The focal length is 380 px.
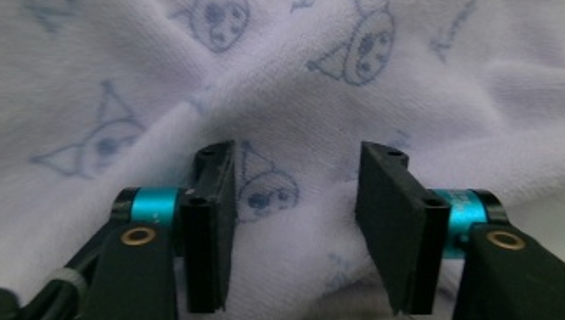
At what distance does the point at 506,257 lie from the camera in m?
0.065

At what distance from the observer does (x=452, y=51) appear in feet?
0.458

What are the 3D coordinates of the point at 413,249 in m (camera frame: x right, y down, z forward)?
(0.024, 0.016, 0.072)

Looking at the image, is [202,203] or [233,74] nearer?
[202,203]

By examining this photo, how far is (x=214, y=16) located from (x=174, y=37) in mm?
18

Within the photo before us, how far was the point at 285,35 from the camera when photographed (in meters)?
0.112

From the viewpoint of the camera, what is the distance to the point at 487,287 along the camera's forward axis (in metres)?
0.062

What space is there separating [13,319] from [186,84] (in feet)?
0.258

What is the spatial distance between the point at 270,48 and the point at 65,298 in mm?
81

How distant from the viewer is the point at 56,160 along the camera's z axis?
100 millimetres

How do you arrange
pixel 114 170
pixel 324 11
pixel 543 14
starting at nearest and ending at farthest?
pixel 114 170, pixel 324 11, pixel 543 14

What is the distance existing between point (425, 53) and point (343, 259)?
8.0 centimetres

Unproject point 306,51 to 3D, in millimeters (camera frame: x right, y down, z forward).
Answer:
(7, -30, 106)

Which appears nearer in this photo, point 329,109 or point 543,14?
point 329,109

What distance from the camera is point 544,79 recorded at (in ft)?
0.436

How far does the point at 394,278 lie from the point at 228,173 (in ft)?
0.136

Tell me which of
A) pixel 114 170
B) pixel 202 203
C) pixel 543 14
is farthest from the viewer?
pixel 543 14

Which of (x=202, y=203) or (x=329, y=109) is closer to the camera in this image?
(x=202, y=203)

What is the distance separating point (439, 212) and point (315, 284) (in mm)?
34

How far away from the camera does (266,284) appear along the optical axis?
0.088 meters

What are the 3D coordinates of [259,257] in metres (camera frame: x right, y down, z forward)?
(-0.006, 0.024, 0.093)

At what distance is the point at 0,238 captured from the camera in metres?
0.090

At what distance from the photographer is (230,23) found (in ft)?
0.416
